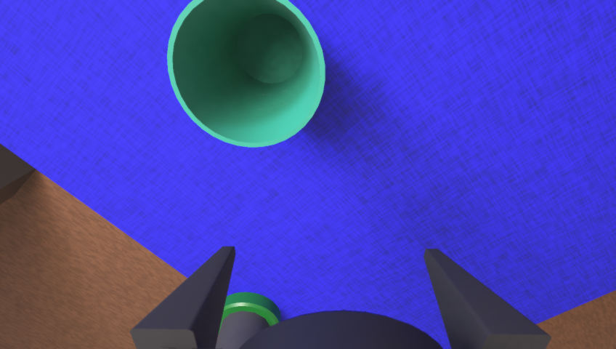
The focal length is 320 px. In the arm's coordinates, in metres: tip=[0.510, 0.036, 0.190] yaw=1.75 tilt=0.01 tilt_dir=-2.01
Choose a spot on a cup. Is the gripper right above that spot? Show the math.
Cup: pixel (246, 69)
Where the gripper would land: (322, 131)
Error right in the image: about -0.071 m
Error up in the image: about 0.060 m
Image right, in the arm's axes = (cos(yaw), sin(yaw)) = (cos(1.75), sin(1.75)) = (-0.178, 0.984)
Image up, in the arm's axes = (-sin(yaw), cos(yaw)) = (-0.984, -0.178)
Move = error right * image right + error up * image up = -0.071 * (-0.178, 0.984) + 0.060 * (-0.984, -0.178) = (-0.046, -0.081) m
Target = tip + move = (0.510, 0.036) + (-0.046, -0.081) = (0.464, -0.045) m
Length of the move = sqrt((-0.046)^2 + (-0.081)^2) = 0.093 m
Lined up (within 0.02 m)? 0.093 >= 0.02, so no
